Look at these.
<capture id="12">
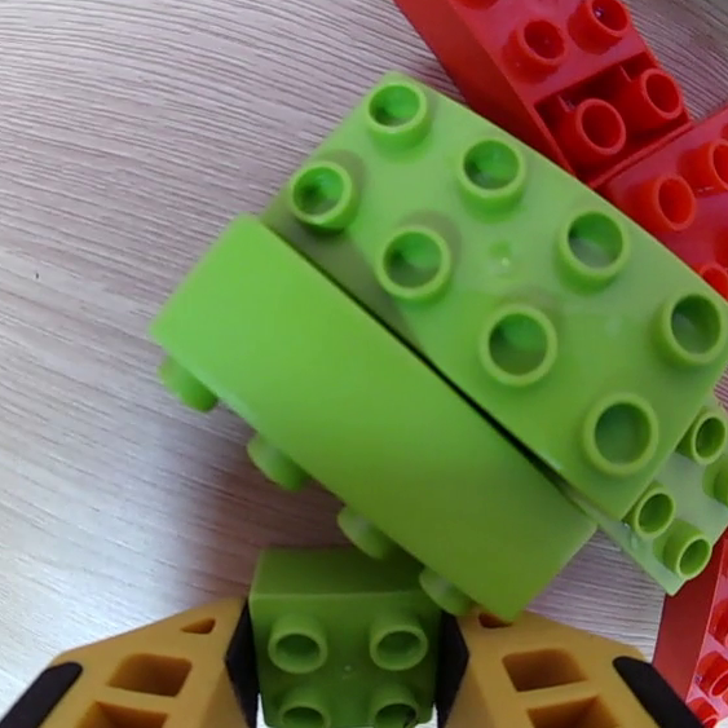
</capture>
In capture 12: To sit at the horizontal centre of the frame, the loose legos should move left.
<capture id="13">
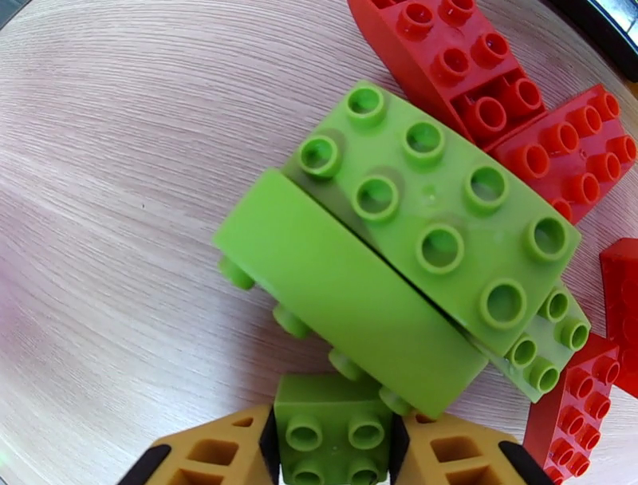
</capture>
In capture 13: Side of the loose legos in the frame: right.
